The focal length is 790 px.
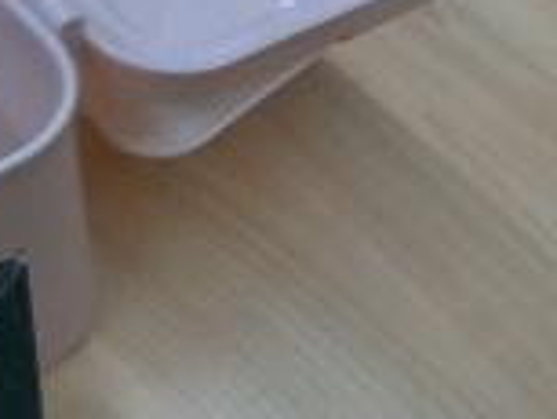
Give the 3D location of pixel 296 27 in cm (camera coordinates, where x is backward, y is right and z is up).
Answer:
(-24.8, 0.6, 5.6)

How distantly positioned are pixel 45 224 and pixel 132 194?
10.7cm

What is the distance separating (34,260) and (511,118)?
23.5 centimetres

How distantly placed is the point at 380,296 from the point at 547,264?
0.075 m

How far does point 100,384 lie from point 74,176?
97mm

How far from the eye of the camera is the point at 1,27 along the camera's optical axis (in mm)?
226

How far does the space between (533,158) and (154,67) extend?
19.7 centimetres

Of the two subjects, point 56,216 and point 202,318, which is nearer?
point 56,216

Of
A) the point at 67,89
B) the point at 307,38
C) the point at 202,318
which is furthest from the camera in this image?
the point at 202,318

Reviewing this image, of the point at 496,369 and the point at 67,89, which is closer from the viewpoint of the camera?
the point at 67,89

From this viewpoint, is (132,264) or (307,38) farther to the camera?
(132,264)

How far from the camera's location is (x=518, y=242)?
33.0 cm

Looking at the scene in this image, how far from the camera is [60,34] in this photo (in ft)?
0.737

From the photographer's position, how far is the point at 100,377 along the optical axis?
0.278 meters

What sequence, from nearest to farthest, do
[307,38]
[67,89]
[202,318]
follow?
[67,89] → [307,38] → [202,318]

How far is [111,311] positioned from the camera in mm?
292

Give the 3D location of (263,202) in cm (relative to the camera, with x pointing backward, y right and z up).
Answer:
(-32.5, -0.6, 0.3)

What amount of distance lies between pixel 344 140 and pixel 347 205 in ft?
0.112

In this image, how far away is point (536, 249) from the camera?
0.329 metres

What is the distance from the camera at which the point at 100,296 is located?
294 millimetres

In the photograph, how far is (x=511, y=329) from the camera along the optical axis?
30.7 centimetres

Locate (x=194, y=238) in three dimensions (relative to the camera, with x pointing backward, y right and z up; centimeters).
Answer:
(-31.3, -3.2, -1.2)

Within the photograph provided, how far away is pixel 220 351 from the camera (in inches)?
11.35
